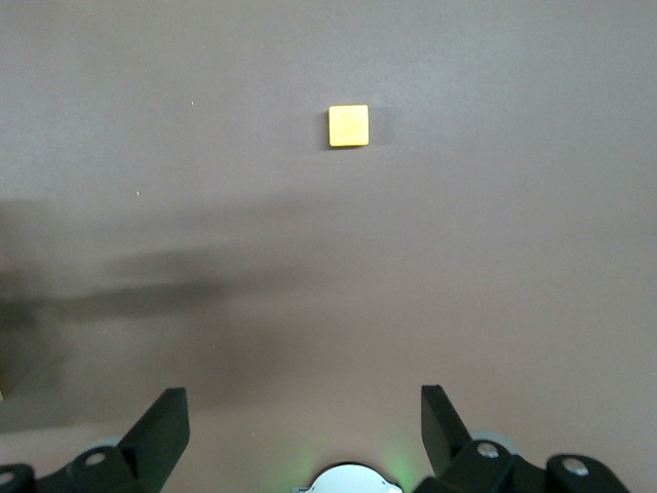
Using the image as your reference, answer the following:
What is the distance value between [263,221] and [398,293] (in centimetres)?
23.6

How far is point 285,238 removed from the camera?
0.60m

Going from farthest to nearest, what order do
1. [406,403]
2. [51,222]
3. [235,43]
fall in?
[406,403]
[51,222]
[235,43]

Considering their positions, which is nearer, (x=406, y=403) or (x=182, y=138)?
(x=182, y=138)

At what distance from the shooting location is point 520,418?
0.68m

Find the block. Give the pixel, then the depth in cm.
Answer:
[348, 124], 51.9 cm

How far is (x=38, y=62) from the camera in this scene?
0.54 m

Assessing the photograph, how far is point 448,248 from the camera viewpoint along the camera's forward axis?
0.60 m

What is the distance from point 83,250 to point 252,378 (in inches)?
13.10

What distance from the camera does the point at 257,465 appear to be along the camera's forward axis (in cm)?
70.7

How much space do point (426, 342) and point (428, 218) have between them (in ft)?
0.67

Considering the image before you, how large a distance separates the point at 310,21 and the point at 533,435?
0.75 m

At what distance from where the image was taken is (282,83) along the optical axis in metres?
0.54

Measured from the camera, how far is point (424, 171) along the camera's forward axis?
572mm

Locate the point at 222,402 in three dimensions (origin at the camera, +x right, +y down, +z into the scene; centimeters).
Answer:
(-18.5, 26.2, 67.3)

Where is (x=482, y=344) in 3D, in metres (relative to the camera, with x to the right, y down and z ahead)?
(0.246, 0.156, 0.642)

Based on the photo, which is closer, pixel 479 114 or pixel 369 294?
pixel 479 114

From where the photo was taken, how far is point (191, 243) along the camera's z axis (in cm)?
60.2
